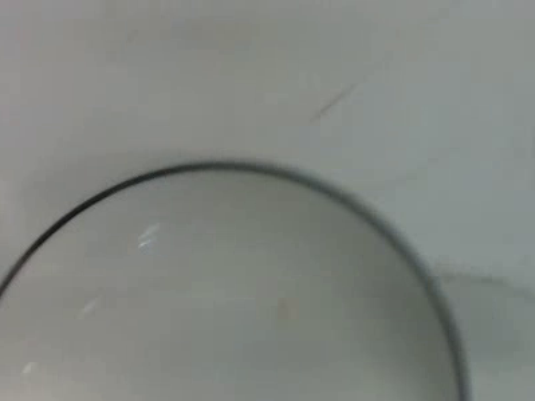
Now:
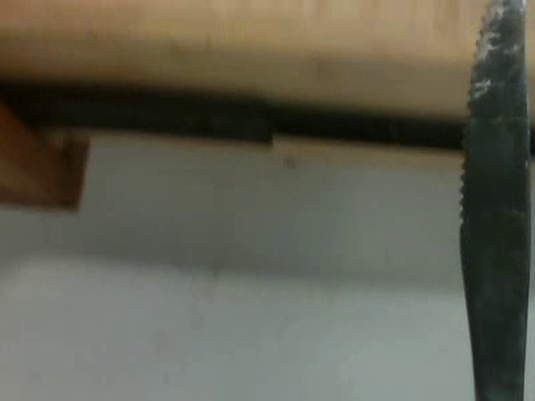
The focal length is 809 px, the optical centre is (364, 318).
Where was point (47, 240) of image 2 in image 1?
out of view
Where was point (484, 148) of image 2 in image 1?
moved
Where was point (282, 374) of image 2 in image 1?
[251, 76]
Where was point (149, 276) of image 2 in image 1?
out of view
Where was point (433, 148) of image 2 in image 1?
out of view
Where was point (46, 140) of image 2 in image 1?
out of view
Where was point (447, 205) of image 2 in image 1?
out of view
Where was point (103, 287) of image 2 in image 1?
out of view
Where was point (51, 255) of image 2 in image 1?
out of view
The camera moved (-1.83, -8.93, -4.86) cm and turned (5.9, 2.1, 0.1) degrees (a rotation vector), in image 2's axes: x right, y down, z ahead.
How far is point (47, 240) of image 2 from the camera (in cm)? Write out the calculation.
Match in image 1: out of view, so can't triangulate
Depth by eye ≈ 40.0 cm
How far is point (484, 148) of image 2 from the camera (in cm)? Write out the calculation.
Match in image 1: it moved, so can't triangulate
Depth by eye ≈ 16.6 cm
